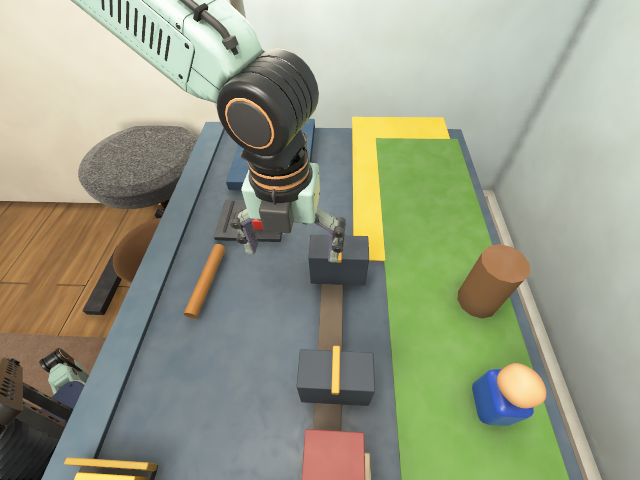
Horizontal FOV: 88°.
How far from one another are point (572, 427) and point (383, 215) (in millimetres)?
985

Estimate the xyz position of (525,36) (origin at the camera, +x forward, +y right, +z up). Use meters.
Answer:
(1.145, 0.709, 0.702)

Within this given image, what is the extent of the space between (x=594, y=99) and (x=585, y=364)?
834 mm

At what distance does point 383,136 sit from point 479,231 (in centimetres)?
37.1

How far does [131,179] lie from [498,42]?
139.8 centimetres

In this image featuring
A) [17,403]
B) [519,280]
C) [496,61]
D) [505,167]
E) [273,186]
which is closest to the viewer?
[273,186]

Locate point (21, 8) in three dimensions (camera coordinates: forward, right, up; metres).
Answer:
(1.098, -0.988, 0.766)

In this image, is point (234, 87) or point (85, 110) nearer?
point (234, 87)

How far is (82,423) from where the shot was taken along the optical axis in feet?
1.585

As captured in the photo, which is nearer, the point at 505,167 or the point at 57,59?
the point at 57,59

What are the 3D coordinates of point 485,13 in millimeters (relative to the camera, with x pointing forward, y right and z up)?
(1098, 548, 750)

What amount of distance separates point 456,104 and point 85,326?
1.816 meters

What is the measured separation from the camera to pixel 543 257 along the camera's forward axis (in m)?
1.276

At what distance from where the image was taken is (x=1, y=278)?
5.194 feet

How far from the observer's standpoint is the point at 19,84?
4.304 ft

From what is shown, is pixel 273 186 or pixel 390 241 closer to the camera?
pixel 273 186

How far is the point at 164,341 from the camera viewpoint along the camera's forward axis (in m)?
0.566

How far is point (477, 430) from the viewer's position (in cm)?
47.0

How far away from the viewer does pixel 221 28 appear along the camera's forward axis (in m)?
0.247

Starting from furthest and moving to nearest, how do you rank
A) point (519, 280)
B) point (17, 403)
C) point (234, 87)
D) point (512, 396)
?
point (17, 403), point (519, 280), point (512, 396), point (234, 87)

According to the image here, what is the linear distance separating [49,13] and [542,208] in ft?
6.187

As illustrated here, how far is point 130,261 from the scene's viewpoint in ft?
4.244

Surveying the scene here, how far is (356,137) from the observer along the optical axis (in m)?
0.897
